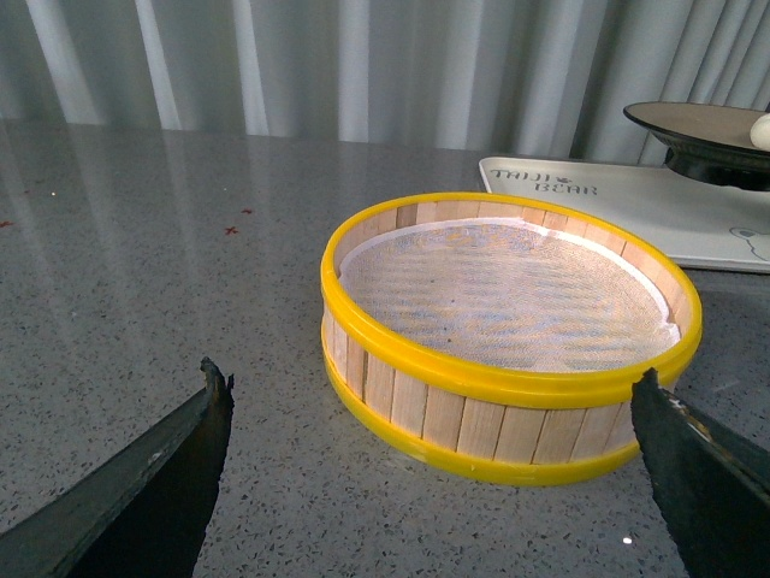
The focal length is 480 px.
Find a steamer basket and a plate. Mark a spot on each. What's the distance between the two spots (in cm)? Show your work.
Steamer basket: at (477, 420), depth ≈ 21.6 cm
Plate: at (712, 151), depth ≈ 38.9 cm
Gap in the image plane ≈ 28.6 cm
Depth gap = 38.9 - 21.6 = 17.3 cm
Distance = √(gap in the image plane² + depth gap²) = √(28.6² + 17.3²) = 33.4 cm
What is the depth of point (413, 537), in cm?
20.8
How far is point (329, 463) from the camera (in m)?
0.24
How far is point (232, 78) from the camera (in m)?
0.72
